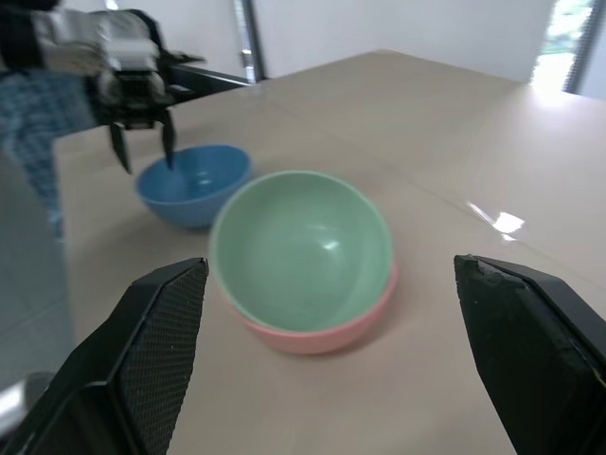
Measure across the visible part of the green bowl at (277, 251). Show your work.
Physical span ≈ 13.2 cm
Endpoints: (211, 251), (392, 251)
Span in the image = 392 - 211 = 181 px
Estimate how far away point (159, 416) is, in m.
0.069
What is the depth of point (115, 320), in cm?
6.7
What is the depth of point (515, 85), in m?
0.686
